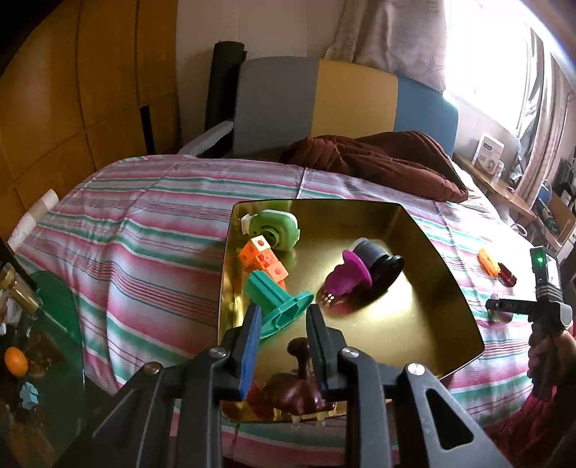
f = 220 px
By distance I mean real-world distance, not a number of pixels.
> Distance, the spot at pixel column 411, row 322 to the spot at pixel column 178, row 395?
Best guess: 27.7 centimeters.
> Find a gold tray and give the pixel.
column 414, row 324
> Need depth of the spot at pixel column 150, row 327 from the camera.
Roughly 22.0 centimeters.
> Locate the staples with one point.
I don't see the staples anywhere in the frame.
